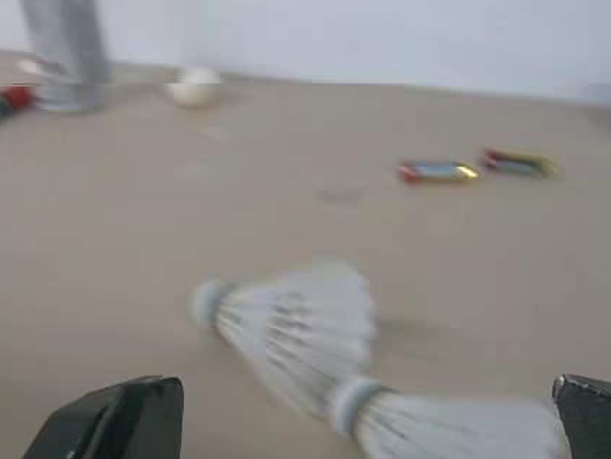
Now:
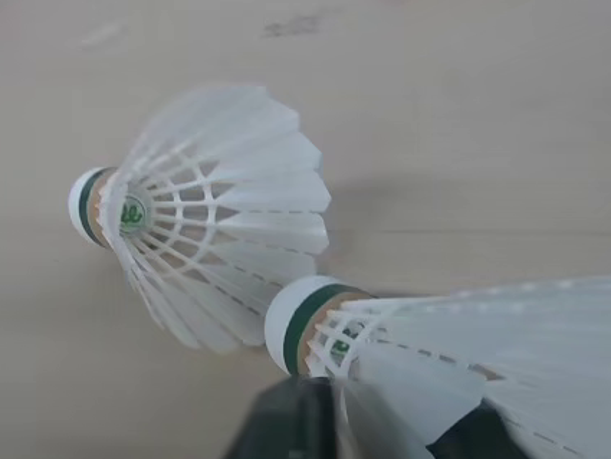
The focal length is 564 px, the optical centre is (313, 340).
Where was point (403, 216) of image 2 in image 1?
[405, 341]
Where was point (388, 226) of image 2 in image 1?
[395, 347]
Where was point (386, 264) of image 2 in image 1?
[392, 372]
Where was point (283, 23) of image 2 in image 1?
[318, 177]
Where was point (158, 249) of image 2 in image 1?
[248, 343]
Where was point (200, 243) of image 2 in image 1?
[276, 343]
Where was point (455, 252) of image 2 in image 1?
[438, 371]
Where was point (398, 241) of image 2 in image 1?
[401, 358]
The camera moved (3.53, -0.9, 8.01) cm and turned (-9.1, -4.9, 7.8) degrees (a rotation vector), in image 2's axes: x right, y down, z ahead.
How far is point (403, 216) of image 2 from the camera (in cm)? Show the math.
Same point in image 1: (405, 341)
Lens distortion: small
With the camera's turn undone = (405, 341) rotated by (9.1, 4.9, -7.8) degrees = (450, 234)
Parallax in x = 450 - 403 = 47 px
Pixels from centre = 450 - 313 = 137 px
Depth = (focal length * move right - pixels from centre * move ahead) / parallax = (564 * 3.53 - 137 * 8.01) / 47 = (1990.92 - 1097.37) / 47 = 893.55 / 47 = 19.0 cm
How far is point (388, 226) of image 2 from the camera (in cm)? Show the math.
Same point in image 1: (395, 347)
Lens distortion: small
With the camera's turn undone = (395, 347) rotated by (9.1, 4.9, -7.8) degrees = (440, 241)
Parallax in x = 440 - 388 = 52 px
Pixels from centre = 440 - 313 = 127 px
Depth = (focal length * move right - pixels from centre * move ahead) / parallax = (564 * 3.53 - 127 * 8.01) / 52 = (1990.92 - 1017.27) / 52 = 973.65 / 52 = 18.7 cm
